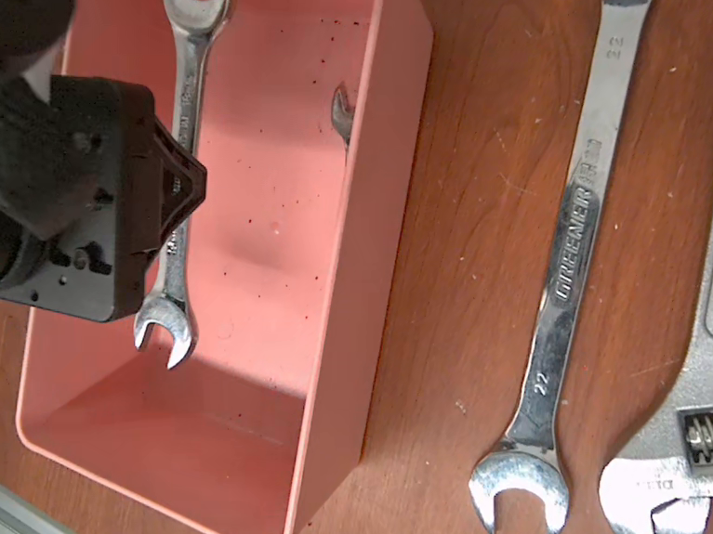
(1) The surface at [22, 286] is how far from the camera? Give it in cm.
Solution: 20 cm
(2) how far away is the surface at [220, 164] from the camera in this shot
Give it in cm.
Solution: 35 cm
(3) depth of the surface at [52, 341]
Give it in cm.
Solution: 30 cm
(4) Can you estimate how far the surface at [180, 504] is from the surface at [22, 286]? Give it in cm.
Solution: 11 cm
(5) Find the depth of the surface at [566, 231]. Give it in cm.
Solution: 27 cm
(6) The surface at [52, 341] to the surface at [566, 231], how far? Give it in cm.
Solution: 24 cm
